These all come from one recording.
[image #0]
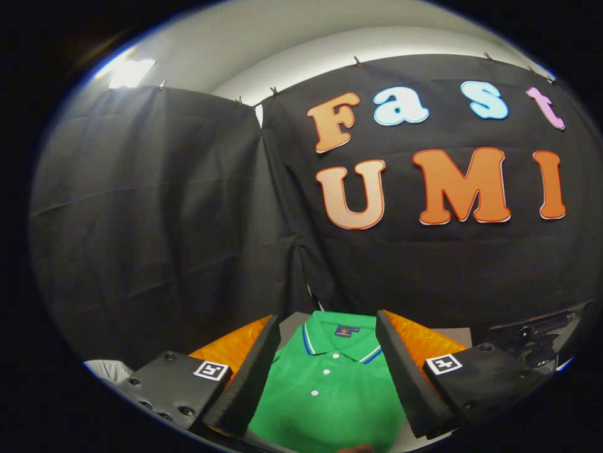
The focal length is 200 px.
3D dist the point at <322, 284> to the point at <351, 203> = 20.4 inches
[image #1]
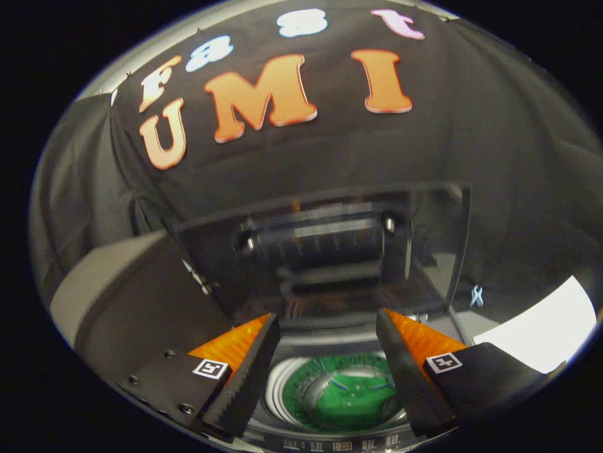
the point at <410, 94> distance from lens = 17.7 inches
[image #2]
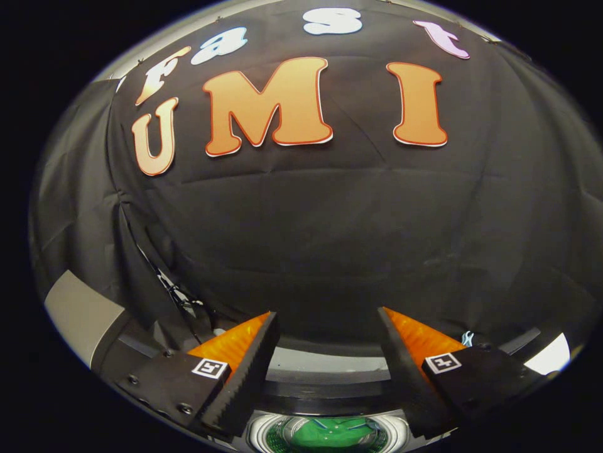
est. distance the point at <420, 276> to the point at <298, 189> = 20.5 inches
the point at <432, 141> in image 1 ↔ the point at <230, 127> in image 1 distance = 27.9 inches
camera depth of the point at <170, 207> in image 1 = 34.7 inches
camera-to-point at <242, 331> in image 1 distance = 4.7 inches
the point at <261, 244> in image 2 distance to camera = 26.1 inches
